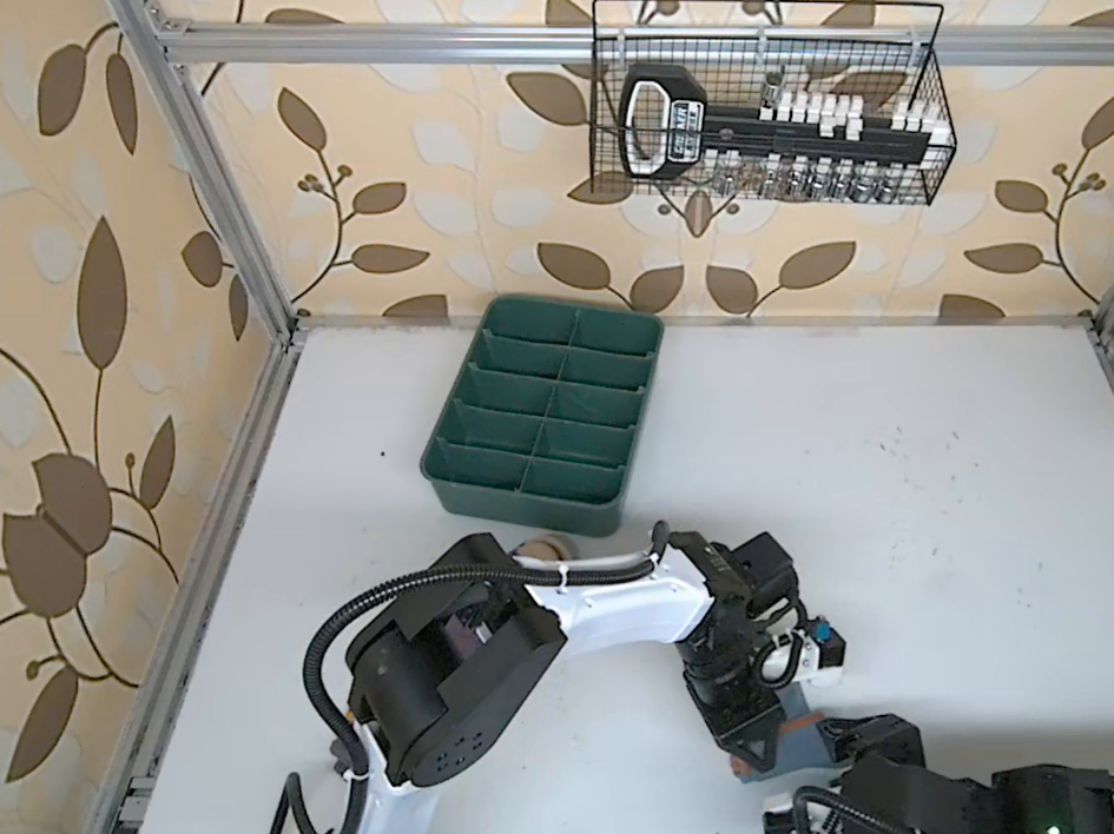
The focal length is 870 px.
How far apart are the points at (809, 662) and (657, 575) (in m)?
0.25
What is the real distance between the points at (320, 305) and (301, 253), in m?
0.10
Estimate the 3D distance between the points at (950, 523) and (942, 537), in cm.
2.4
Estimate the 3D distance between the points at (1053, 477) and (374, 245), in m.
0.92
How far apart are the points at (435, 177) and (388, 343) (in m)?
0.26
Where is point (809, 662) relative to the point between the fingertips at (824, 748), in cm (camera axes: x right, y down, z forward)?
-1.2, -7.6, 0.7
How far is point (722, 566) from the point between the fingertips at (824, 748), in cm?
22.4
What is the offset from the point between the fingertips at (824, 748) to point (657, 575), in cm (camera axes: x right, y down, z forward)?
-15.4, -18.8, -16.1
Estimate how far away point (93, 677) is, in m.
0.86
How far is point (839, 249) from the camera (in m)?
1.17
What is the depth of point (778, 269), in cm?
119.2
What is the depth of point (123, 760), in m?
0.90
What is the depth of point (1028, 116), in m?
1.01
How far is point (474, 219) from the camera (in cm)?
112.9
